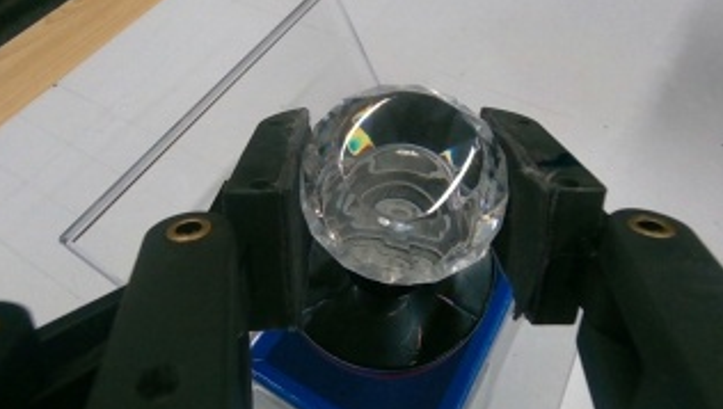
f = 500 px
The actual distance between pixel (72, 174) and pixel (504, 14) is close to 28 cm.
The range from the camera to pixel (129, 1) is 38 cm.
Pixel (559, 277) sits 8 cm from the camera.
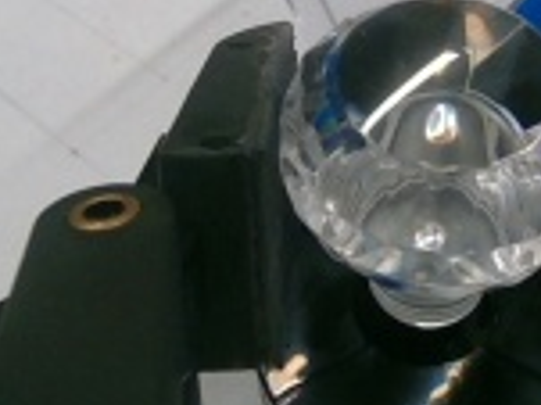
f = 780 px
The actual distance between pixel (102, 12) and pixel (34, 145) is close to 5 cm.
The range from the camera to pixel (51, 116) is 21 cm.
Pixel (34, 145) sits 21 cm from the camera.
